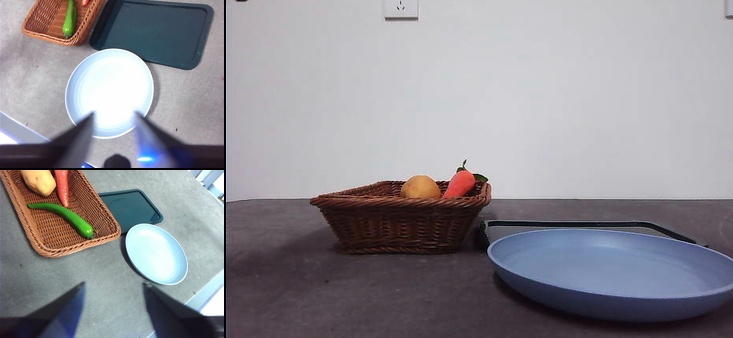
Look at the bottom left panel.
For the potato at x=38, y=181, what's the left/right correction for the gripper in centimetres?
17.3 centimetres left.
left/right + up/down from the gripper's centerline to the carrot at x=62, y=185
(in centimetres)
13.3 centimetres left, 9.2 centimetres up.
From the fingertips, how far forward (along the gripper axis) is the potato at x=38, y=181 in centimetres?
28.5 centimetres.
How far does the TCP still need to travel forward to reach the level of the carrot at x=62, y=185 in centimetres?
32.6 centimetres.
